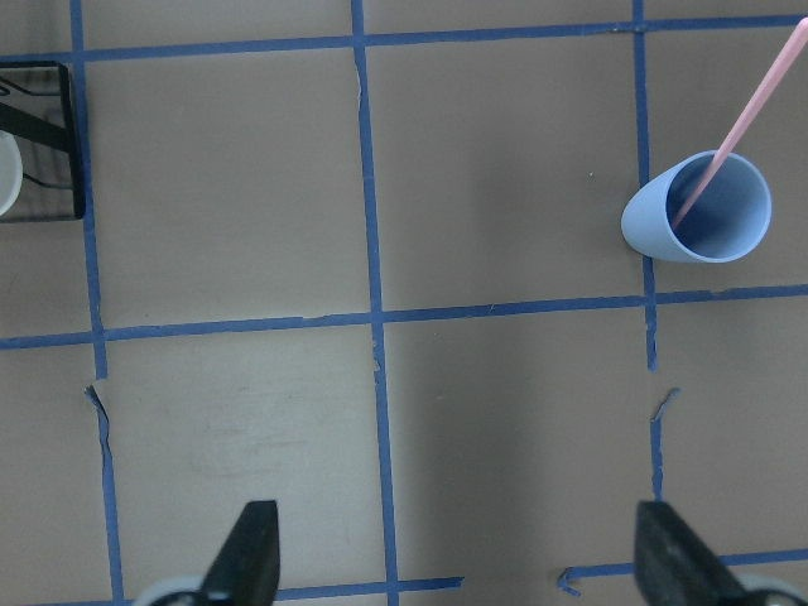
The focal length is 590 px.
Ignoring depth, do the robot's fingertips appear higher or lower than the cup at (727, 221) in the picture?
lower
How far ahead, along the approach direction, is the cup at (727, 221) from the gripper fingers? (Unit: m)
0.307
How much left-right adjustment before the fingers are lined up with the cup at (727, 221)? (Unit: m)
0.233 to the right
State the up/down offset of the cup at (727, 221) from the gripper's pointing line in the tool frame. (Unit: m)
0.089 up
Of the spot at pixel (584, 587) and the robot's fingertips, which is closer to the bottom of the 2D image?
the spot at pixel (584, 587)
